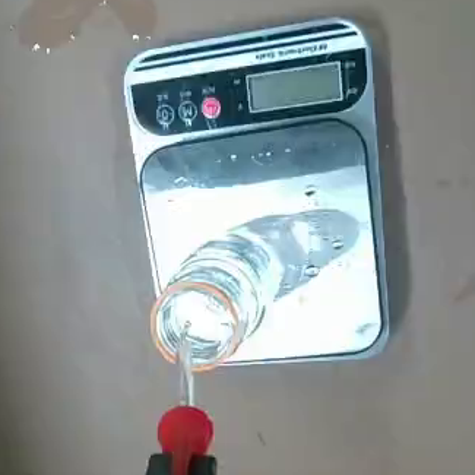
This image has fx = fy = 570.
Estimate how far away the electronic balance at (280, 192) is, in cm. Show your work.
Actual size ≈ 14.3 cm
Opposite edges: (141, 201), (381, 186)
Apparent size = sqrt((381 - 141)^2 + (201 - 186)^2) = 240 px
Depth = focal length * actual size / apparent size = 570 * 14.3 / 240 = 34.0 cm
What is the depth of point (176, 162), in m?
0.343
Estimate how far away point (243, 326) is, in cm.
25.9
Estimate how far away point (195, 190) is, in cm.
34.2
